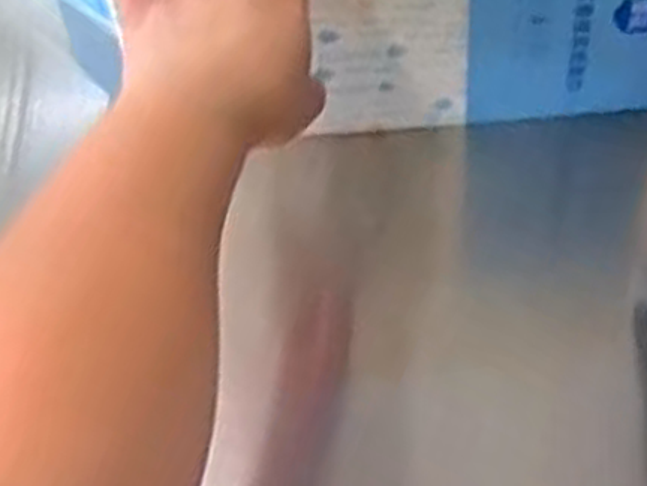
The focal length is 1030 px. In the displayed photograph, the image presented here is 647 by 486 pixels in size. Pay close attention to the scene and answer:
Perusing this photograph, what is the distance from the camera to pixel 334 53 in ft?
1.918

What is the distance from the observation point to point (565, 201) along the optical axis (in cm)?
68.1

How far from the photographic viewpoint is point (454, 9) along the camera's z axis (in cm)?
56.3

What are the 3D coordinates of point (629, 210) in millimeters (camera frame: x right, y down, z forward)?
(206, -21, 681)

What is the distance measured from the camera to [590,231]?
2.258 feet

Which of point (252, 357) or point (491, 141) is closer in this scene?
point (252, 357)

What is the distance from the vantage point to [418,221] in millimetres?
634

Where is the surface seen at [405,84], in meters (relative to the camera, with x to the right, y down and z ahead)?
(0.048, -0.094, 0.609)

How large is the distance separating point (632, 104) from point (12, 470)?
47.3cm

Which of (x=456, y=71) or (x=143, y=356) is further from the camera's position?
(x=456, y=71)

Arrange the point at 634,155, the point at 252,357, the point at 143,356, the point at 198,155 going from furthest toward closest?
the point at 634,155 > the point at 252,357 > the point at 198,155 > the point at 143,356

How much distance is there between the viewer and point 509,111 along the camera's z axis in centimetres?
63.0

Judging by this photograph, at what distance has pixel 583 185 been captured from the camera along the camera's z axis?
26.63 inches

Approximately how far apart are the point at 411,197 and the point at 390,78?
0.078 m

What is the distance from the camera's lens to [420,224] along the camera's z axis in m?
0.633

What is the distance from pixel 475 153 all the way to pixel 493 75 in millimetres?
70

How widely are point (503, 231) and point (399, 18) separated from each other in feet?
0.600

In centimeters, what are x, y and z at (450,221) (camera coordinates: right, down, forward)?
(7.8, -1.3, 63.7)

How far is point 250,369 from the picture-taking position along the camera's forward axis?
525mm

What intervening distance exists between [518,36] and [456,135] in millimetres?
88

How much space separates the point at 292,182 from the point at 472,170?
127 millimetres

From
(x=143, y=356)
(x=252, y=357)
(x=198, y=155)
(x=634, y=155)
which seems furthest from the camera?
(x=634, y=155)

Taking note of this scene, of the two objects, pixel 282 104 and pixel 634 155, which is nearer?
pixel 282 104
